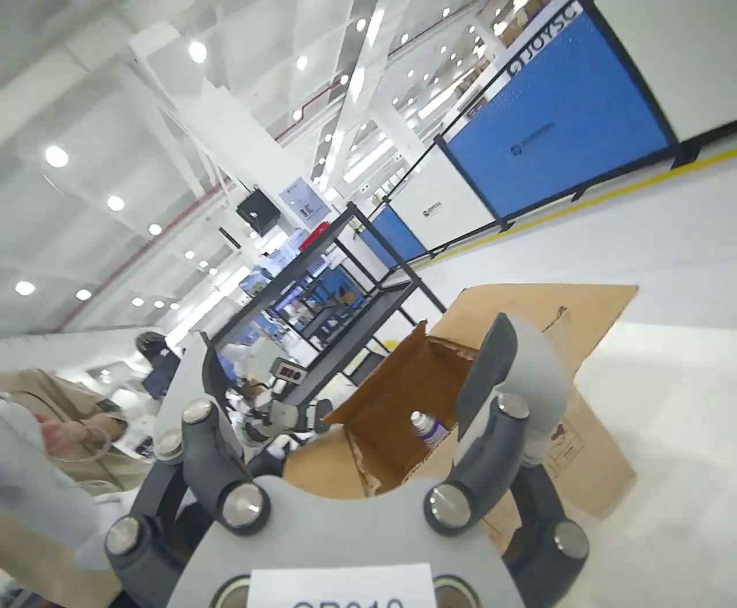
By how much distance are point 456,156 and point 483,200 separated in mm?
513

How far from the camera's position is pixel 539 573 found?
0.190 ft

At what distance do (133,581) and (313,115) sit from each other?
20.303 ft

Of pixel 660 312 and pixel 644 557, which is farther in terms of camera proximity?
pixel 660 312

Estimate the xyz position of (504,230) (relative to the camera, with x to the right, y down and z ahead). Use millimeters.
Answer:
(1464, -752, 2829)

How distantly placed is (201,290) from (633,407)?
5.80 meters

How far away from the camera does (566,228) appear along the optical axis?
6.556 feet

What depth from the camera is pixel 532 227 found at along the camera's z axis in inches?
95.59

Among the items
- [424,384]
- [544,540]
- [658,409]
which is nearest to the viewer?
[544,540]

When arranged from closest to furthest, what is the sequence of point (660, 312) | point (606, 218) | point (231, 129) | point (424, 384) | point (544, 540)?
point (544, 540), point (424, 384), point (660, 312), point (606, 218), point (231, 129)

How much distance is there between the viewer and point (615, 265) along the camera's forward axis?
1.40 metres

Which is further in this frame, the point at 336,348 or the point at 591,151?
the point at 591,151

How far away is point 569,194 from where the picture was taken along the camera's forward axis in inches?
85.25

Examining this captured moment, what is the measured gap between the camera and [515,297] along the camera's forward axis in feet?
1.33

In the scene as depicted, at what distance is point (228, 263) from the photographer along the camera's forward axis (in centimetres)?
513.6

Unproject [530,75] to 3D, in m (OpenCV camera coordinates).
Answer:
(1.130, -1.533, 1.740)

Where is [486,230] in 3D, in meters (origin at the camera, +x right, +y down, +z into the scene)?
(1.347, -0.794, 3.001)

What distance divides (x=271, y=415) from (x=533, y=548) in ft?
1.48

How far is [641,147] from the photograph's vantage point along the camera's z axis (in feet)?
5.25

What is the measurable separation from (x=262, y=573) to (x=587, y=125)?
258.6 cm

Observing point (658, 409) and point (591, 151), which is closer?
point (658, 409)

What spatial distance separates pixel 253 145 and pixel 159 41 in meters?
1.41

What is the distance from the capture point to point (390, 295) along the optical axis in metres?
1.06
